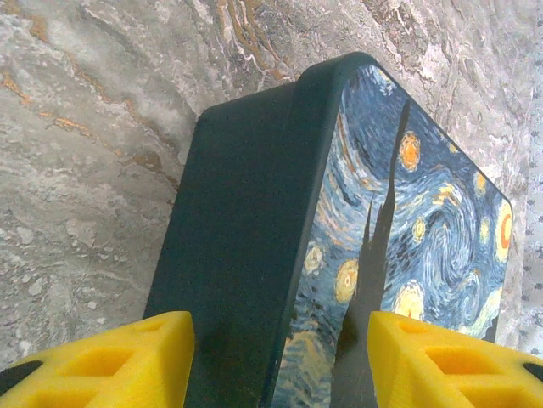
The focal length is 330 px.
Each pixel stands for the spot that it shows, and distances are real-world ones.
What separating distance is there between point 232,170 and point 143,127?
4.5cm

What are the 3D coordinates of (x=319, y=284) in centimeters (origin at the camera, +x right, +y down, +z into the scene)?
(1.1, 1.9, 8.1)

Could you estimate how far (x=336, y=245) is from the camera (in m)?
0.084

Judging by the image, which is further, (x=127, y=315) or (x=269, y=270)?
(x=127, y=315)

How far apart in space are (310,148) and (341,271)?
0.107 ft

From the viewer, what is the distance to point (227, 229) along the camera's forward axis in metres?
0.097

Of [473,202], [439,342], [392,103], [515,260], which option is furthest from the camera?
[515,260]

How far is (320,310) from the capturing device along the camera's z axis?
0.082 meters

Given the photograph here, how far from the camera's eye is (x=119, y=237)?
121mm

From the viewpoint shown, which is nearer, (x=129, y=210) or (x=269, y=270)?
(x=269, y=270)

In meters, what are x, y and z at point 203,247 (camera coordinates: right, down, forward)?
(-0.023, 0.014, 0.105)

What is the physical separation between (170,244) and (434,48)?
27.5cm

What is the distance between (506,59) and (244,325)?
491mm

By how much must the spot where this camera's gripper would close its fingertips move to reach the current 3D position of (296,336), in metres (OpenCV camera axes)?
(0.003, -0.005, -0.016)

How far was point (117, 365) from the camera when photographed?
7.2 cm

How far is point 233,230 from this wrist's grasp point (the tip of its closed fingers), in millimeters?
31

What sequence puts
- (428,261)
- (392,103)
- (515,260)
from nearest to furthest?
(392,103) → (428,261) → (515,260)

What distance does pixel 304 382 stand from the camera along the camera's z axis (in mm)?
79

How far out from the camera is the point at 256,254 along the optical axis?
8.5 centimetres

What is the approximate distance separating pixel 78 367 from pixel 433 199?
0.380ft

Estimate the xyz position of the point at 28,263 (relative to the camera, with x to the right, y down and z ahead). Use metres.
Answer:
(-0.077, 0.018, 0.103)

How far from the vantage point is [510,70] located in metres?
0.425

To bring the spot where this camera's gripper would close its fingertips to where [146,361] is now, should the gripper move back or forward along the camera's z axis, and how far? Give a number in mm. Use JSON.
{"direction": "back", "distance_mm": 28}

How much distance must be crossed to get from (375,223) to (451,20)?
0.977 ft

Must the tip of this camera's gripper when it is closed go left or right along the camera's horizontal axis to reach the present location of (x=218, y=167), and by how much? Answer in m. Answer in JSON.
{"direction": "left", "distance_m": 0.020}

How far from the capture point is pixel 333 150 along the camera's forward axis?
0.081 meters

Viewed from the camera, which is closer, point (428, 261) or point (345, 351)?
point (345, 351)
